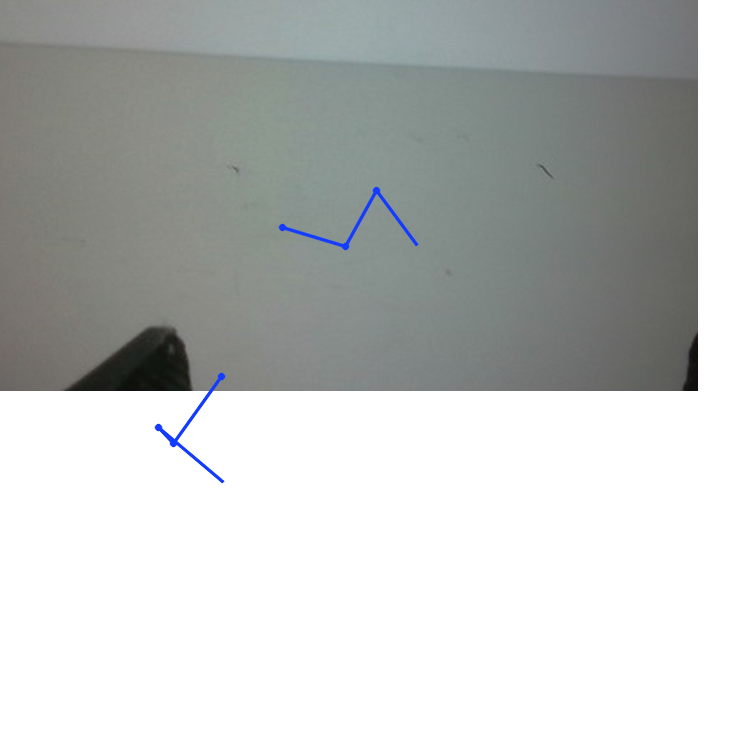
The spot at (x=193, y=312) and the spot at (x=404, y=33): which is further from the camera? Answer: The spot at (x=404, y=33) is the farther one.
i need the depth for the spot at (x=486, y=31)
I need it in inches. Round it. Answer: 24 inches from the camera.
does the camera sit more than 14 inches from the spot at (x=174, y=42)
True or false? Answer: True
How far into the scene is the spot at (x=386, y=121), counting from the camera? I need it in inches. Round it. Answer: I'd estimate 23 inches.
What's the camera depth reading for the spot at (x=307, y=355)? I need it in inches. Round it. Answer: The spot at (x=307, y=355) sits about 17 inches away.
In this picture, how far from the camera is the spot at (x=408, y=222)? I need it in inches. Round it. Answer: Somewhere near 20 inches.
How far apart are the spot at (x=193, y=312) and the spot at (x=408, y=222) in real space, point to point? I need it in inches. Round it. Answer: It comes to 6 inches.
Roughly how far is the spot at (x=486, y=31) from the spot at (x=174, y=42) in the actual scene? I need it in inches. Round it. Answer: Straight line: 10 inches.
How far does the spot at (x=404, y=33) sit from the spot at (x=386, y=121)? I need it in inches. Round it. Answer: They're about 3 inches apart.
